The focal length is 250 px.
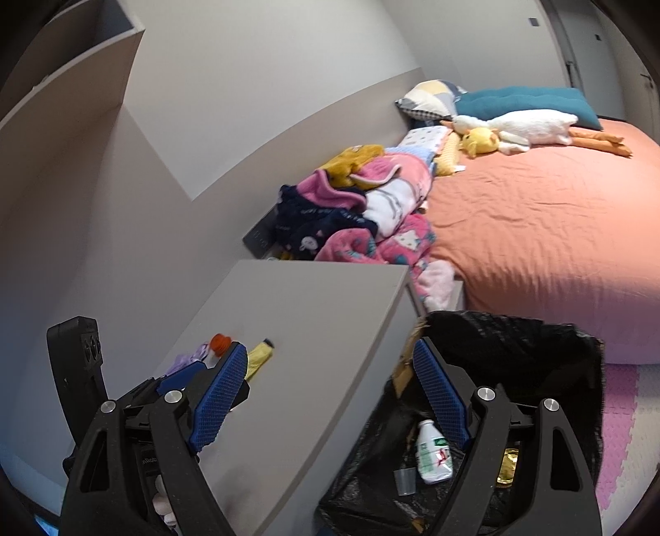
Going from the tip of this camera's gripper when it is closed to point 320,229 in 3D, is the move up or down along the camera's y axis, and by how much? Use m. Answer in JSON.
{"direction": "up", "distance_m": 0.155}

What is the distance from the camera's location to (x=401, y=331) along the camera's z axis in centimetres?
36.8

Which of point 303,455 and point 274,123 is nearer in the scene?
point 303,455

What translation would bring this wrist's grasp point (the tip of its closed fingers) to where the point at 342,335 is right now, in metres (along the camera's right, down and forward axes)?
(0.015, 0.041, 0.206)

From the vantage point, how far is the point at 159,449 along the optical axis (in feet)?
0.15

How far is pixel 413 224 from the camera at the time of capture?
0.73 metres

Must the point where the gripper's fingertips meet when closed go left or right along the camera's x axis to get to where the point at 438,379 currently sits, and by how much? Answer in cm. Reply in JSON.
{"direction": "right", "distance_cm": 4.0}

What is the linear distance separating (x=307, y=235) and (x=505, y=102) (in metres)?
1.53

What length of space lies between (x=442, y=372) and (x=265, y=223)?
2.380 feet

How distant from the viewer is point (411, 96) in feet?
4.36

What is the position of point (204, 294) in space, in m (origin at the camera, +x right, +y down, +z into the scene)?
(-0.339, 0.043, 0.619)

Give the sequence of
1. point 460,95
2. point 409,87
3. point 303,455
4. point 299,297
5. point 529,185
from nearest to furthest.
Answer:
point 303,455 → point 299,297 → point 529,185 → point 460,95 → point 409,87

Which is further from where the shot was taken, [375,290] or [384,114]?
[384,114]

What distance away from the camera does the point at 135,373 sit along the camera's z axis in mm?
465

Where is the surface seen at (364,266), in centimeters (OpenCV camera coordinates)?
(5.5, -1.9, 41.1)

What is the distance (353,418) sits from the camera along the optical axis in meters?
0.29

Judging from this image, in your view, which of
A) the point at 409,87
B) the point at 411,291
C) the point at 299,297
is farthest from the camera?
the point at 409,87

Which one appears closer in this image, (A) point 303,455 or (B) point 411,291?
(A) point 303,455

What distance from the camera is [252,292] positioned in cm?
53.4

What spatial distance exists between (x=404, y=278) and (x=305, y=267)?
20.9 cm

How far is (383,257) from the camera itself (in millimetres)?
664

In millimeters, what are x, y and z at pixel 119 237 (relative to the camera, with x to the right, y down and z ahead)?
(-491, -95, 430)

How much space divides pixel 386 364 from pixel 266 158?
68.9 cm

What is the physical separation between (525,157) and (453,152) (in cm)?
39.1

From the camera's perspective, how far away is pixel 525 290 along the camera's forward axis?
558 millimetres

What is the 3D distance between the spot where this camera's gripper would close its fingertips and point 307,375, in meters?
0.21

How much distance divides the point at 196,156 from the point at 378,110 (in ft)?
3.56
